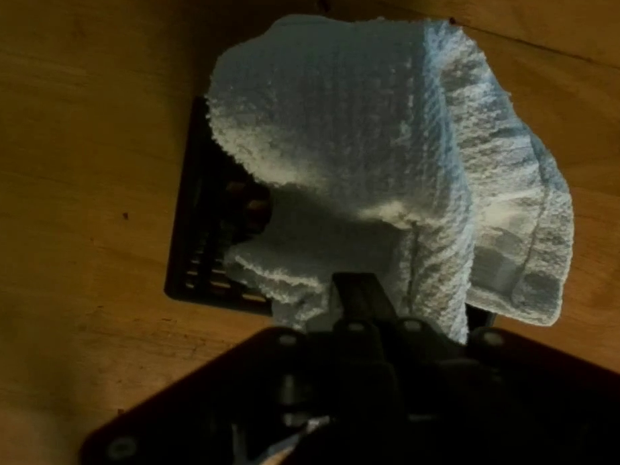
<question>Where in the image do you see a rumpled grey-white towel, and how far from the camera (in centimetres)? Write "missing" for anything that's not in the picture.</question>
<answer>[331, 115], 17.3 cm</answer>
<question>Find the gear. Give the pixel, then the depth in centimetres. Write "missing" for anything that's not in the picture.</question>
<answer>missing</answer>
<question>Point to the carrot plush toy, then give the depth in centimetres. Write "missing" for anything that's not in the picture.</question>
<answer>missing</answer>
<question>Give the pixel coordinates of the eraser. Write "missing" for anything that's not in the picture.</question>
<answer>missing</answer>
